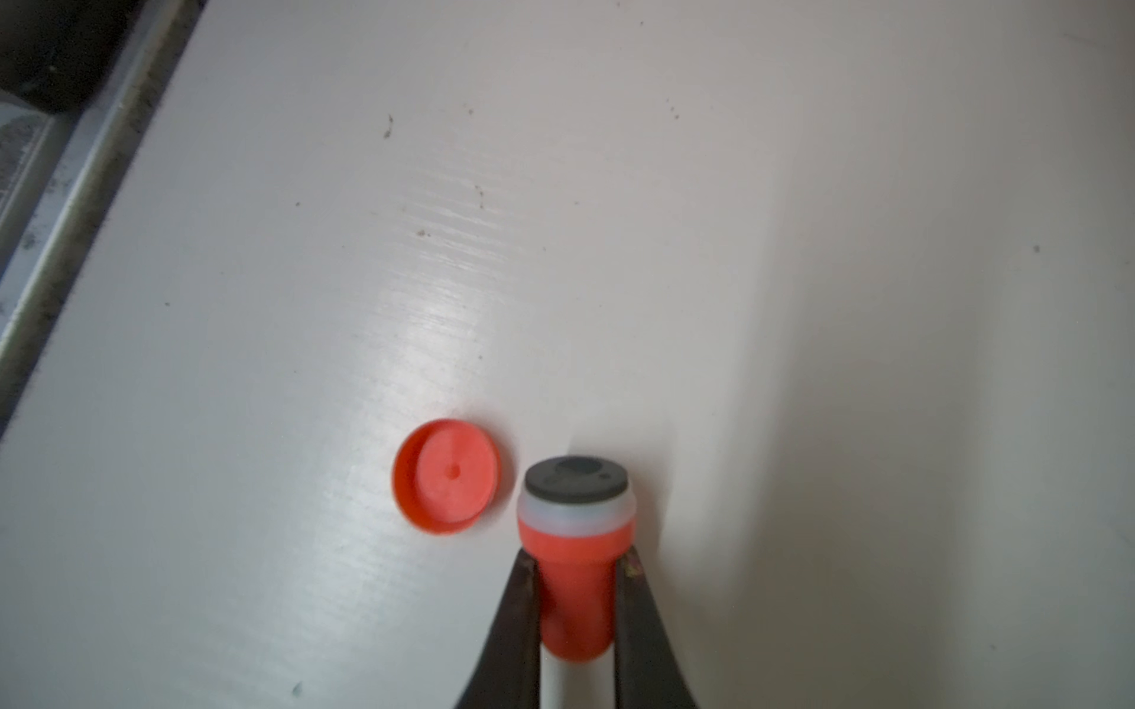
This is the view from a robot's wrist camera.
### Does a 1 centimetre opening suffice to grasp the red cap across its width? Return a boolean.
false

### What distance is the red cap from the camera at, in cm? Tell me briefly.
The camera is separated from the red cap by 10.1 centimetres.

